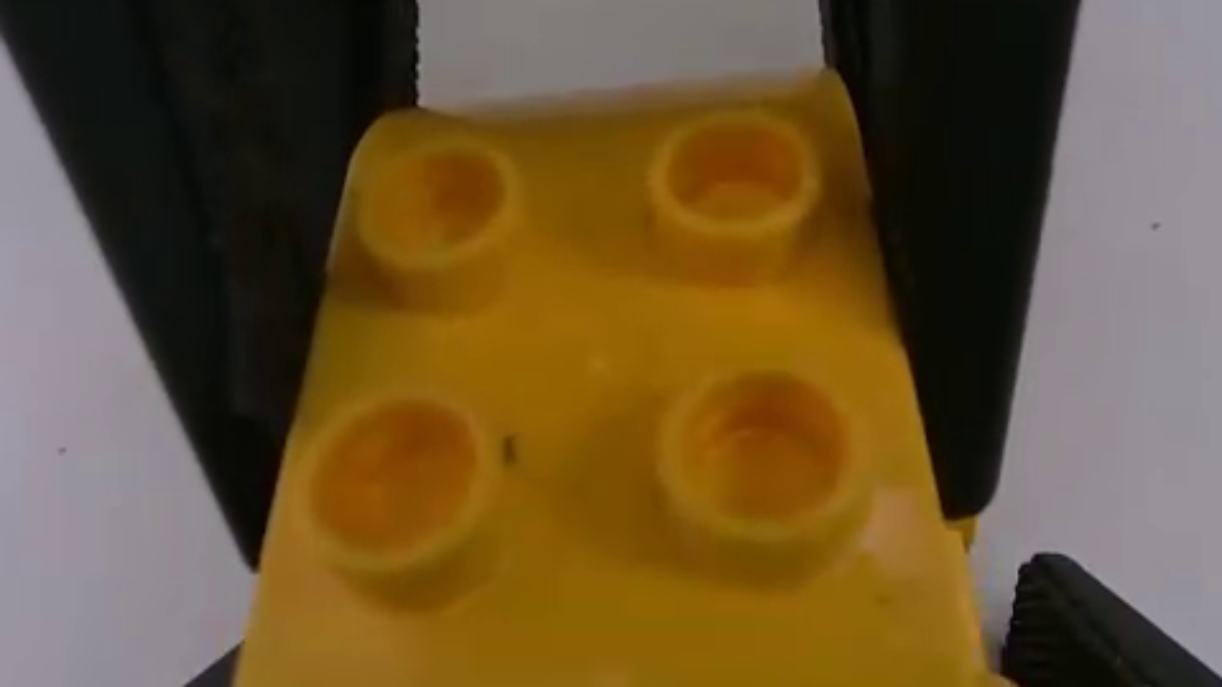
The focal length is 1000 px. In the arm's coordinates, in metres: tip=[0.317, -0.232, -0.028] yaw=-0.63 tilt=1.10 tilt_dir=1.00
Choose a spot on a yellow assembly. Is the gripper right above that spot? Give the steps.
Yellow assembly: pixel (600, 660)
Going straight down, the gripper lands at: (700, 619)
Error right in the picture ≈ 0.002 m
Error up in the picture ≈ -0.017 m
Picture right, in the arm's axes = (cos(yaw), sin(yaw)) = (cos(-0.63), sin(-0.63)) = (0.808, -0.589)
Picture up, in the arm's axes = (-sin(yaw), cos(yaw)) = (0.589, 0.808)
Move = error right × picture right + error up × picture up = 0.002 × (0.808, -0.589) + (-0.017) × (0.589, 0.808) = (-0.008, -0.015) m
New position = tip + move = (0.317, -0.232) + (-0.008, -0.015) = (0.309, -0.247) m
Length of the move = √((-0.008)² + (-0.015)²) = 0.017 m
Lined up (within 0.02 m)? 0.017 < 0.02, so yes
